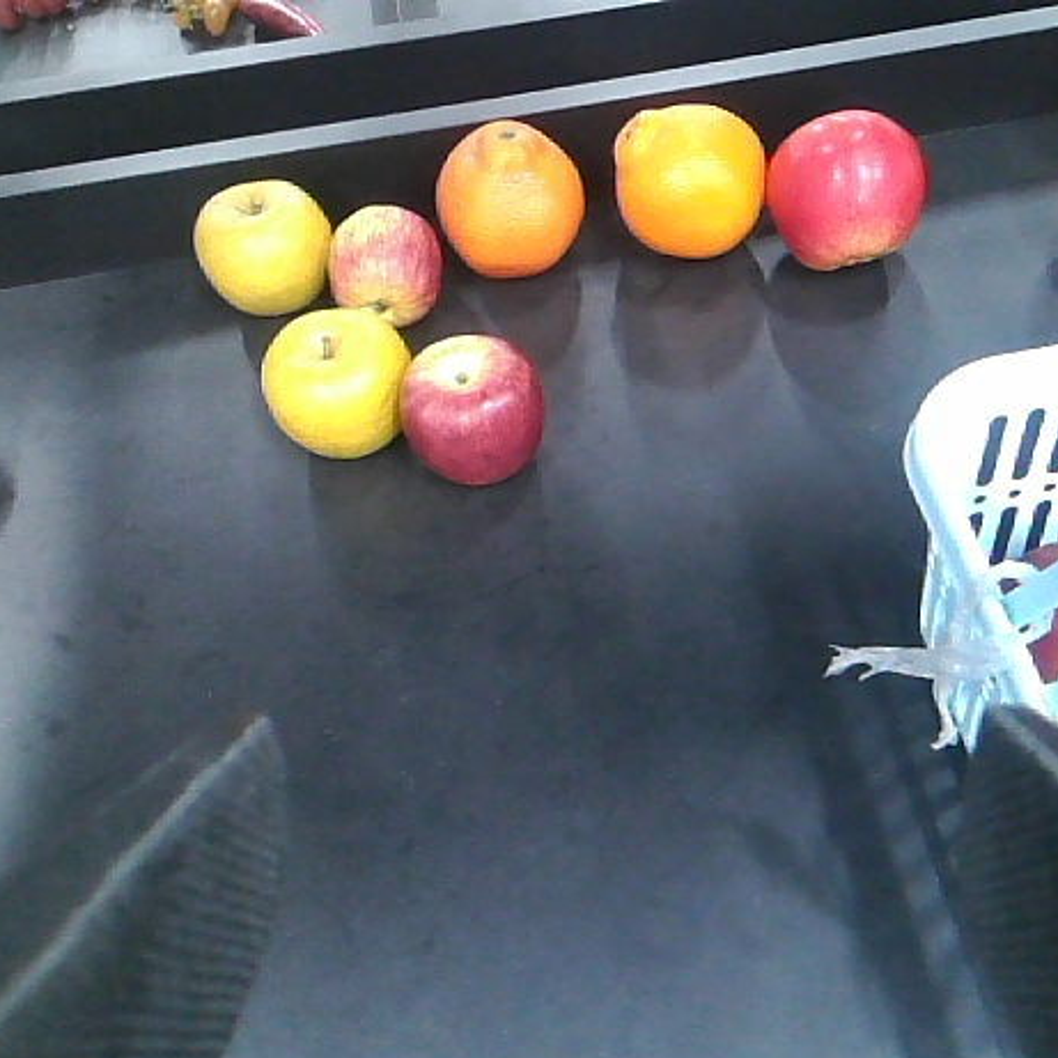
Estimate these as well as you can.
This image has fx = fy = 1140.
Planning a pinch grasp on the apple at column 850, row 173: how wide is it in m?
0.092 m

